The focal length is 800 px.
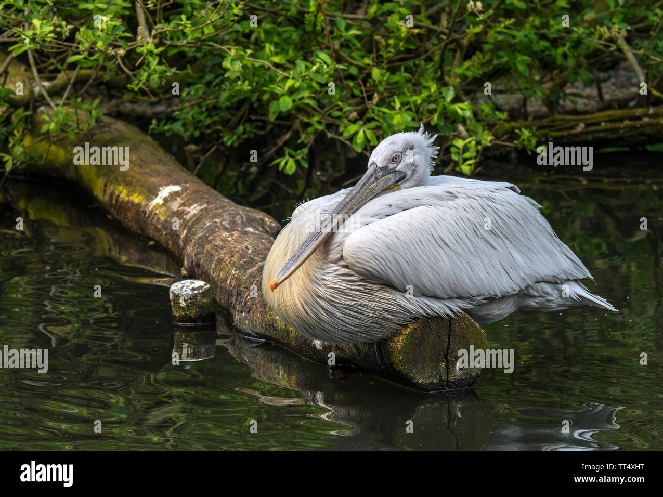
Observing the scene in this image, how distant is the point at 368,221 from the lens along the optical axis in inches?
160

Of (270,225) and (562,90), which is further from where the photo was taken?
(562,90)

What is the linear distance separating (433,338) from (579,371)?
0.94m

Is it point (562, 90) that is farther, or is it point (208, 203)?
point (562, 90)

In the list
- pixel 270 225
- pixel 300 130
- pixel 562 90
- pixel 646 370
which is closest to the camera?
pixel 646 370

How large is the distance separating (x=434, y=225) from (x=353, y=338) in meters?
0.71

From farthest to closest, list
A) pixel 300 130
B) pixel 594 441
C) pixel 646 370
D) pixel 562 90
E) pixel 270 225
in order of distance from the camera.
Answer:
pixel 562 90 → pixel 300 130 → pixel 270 225 → pixel 646 370 → pixel 594 441

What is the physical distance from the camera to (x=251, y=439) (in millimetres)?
3649

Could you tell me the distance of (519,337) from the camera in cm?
489

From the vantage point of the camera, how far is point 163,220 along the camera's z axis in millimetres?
6775

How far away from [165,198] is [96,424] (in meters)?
3.42

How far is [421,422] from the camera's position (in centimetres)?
383

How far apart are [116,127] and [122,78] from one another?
2.66 feet

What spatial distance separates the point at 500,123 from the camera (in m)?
9.33

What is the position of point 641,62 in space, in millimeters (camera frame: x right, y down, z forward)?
(4114, -2474, 10582)

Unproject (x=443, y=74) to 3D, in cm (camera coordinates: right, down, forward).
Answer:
(117, -181, 832)

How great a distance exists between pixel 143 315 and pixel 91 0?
2.89 metres

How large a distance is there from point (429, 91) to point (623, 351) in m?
3.27

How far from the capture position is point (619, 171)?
953cm

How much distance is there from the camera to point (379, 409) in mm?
3976

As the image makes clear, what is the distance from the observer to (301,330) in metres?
4.24

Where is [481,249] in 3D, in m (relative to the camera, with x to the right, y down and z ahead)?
(0.78, 0.01, 4.15)

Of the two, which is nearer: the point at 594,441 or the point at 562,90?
the point at 594,441
